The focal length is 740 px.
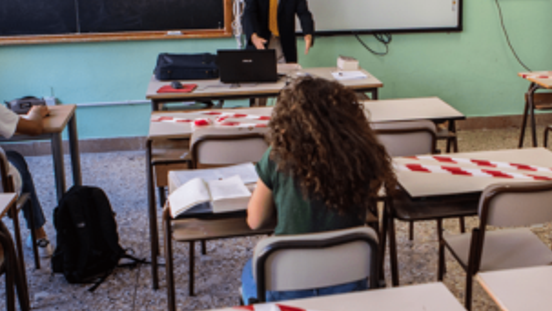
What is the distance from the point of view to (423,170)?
305cm

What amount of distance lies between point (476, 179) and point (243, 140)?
40.9 inches

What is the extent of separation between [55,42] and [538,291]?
484cm

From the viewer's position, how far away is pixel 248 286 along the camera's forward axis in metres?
2.42

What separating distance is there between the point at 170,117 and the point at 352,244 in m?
2.25

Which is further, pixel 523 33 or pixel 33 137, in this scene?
pixel 523 33

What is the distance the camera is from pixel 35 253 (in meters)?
3.86

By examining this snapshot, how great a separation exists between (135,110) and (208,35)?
0.84 meters

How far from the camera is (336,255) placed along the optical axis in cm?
202

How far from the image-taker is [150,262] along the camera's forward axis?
3.83 m

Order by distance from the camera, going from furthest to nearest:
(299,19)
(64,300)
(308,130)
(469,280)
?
(299,19), (64,300), (469,280), (308,130)

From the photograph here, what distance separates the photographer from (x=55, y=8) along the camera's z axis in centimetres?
584

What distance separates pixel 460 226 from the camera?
4.01 meters

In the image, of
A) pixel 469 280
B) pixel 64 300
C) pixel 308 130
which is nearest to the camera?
pixel 308 130

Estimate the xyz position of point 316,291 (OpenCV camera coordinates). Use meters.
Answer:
(0.12, 0.42, 2.29)

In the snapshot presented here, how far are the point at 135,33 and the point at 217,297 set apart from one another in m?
3.07

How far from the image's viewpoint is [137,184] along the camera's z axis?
5209mm

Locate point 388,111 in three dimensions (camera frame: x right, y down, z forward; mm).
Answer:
(626, -243, 4085)

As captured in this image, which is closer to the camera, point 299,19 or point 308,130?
point 308,130

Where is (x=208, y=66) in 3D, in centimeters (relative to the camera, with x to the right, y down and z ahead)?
(-43, -58, 493)

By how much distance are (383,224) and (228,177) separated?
0.68 metres

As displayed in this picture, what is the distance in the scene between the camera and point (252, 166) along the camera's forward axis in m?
3.02

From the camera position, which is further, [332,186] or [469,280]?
[469,280]
